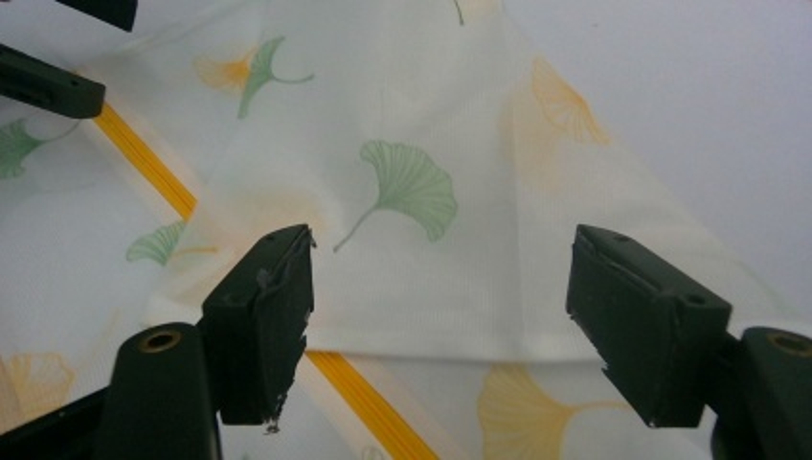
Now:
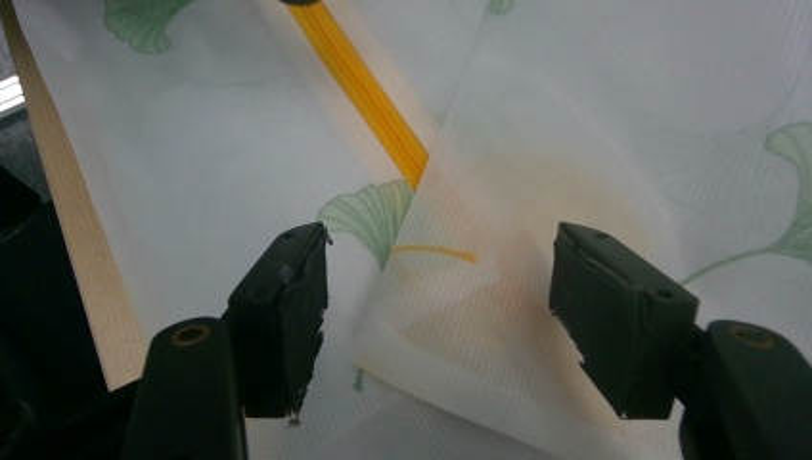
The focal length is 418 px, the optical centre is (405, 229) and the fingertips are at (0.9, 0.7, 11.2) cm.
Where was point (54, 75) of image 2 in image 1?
out of view
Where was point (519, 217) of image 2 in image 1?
[249, 223]
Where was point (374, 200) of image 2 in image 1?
[163, 234]
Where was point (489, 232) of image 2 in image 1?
[229, 234]
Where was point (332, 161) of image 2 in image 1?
[136, 218]
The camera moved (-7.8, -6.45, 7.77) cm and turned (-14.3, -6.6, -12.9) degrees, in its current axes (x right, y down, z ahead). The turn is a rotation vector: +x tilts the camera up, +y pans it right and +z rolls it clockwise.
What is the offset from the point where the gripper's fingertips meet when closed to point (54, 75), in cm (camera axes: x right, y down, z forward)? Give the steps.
Match in image 1: out of view, so can't triangulate
Depth ≈ 14.1 cm
Right of the camera ≈ -12.0 cm
Down from the camera ≈ -5.2 cm
Offset = (right, down, depth) − fingertips = (-12.0, -5.2, 14.1) − (0.9, 0.7, 11.2) = (-12.9, -5.9, 2.9) cm
Between the fingers? no
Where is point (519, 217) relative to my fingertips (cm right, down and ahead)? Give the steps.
Match in image 1: (249, 223)
Lens distortion: small
Corrected for the turn = (249, 223) rotated by (14.3, 6.6, 12.9) degrees = (313, 89)
Parallax in x = 313 − 519 = -206 px
Pixels from centre = 313 − 405 = -92 px
Depth = (focal length × move right − pixels from centre × move ahead) / parallax = (418 × (-7.8) − (-92) × 7.77) / (-206) = (-3260.4 − (-714.84)) / (-206) = -2545.56 / (-206) = 12.4 cm
Right of the camera = (x − centre x) × depth / focal length = (519 − 405) × 12.4 / 418 = 3.4 cm
Down from the camera = (y − centre y) × depth / focal length = (217 − 229) × 12.4 / 418 = -0.4 cm
Offset = (right, down, depth) − fingertips = (3.4, -0.4, 12.4) − (0.9, 0.7, 11.2) = (2.5, -1.1, 1.2) cm
Between the fingers? maybe
